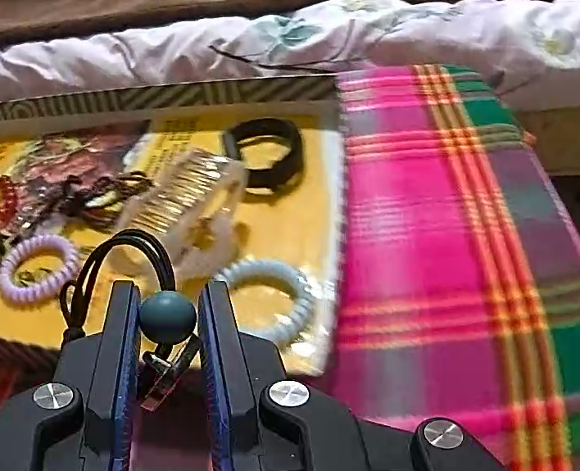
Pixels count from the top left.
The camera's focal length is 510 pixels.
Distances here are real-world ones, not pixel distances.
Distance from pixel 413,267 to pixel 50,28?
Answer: Straight-line distance, pixel 50,28 to pixel 413,267: 691 millimeters.
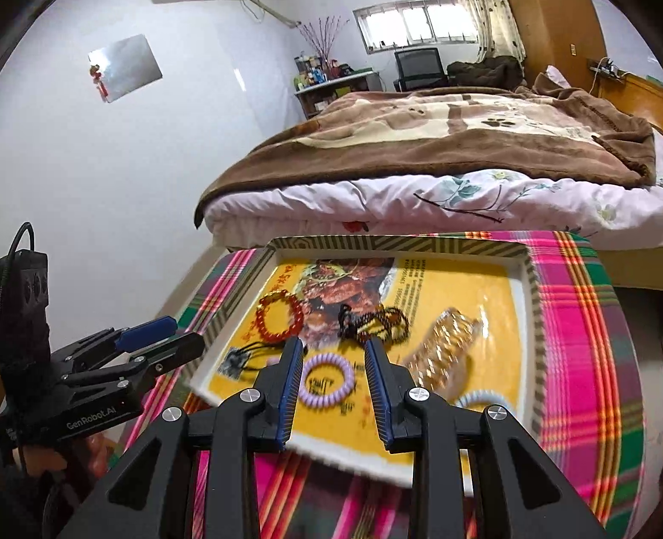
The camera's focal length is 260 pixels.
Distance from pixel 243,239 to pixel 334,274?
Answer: Straight-line distance, pixel 334,274 to pixel 243,239: 536 millimeters.
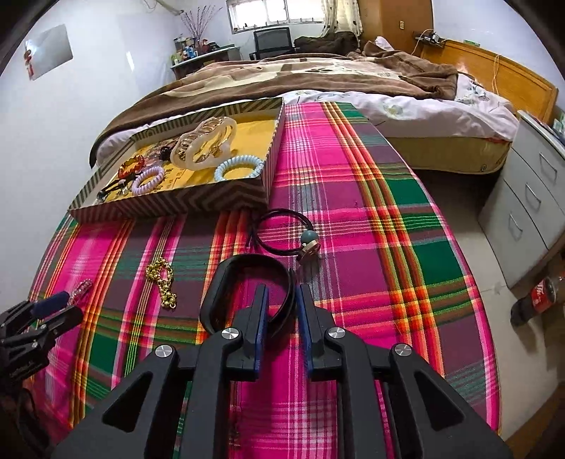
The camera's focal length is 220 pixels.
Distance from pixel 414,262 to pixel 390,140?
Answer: Straight-line distance, pixel 390,140 to pixel 414,262: 576 millimeters.
